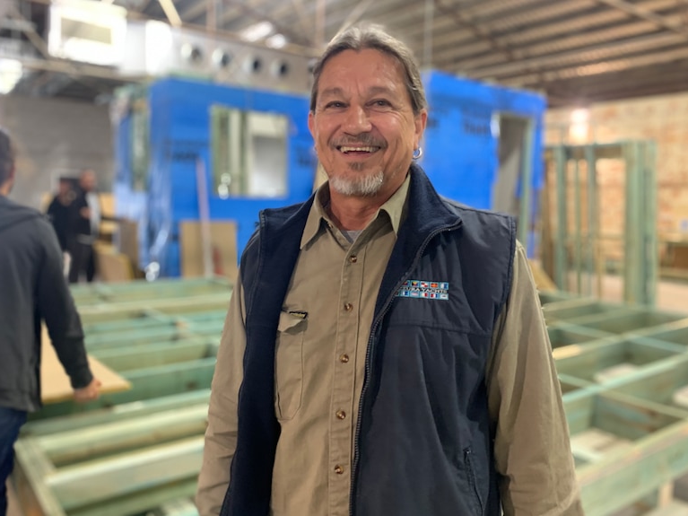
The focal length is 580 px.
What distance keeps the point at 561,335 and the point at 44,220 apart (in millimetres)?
3709

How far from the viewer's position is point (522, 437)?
1.14 m

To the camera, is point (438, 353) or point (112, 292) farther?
point (112, 292)

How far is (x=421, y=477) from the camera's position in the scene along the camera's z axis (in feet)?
3.47

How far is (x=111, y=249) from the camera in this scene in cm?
836

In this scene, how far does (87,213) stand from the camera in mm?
7057

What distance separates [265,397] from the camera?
1.19 meters

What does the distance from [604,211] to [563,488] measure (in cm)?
1241

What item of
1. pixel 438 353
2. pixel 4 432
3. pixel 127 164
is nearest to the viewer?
pixel 438 353

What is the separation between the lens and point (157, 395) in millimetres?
3135

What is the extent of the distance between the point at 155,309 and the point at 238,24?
23.2 ft

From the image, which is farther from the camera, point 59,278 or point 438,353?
point 59,278

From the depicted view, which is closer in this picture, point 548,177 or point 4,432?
point 4,432

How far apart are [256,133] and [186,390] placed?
661cm

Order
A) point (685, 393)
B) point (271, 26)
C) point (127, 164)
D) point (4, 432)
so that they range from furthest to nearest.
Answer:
point (271, 26) → point (127, 164) → point (685, 393) → point (4, 432)

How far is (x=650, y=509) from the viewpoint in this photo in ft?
9.60

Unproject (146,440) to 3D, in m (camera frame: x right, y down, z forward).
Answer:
(-0.89, 0.82, 2.61)

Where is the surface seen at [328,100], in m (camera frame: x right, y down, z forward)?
(-0.03, -0.33, 1.21)

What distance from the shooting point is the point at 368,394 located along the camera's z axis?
1.09m

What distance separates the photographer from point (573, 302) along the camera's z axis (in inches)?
211

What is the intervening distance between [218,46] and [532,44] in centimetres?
501

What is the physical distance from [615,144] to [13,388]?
660 centimetres

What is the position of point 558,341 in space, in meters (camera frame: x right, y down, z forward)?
(1.64, 0.64, 4.46)
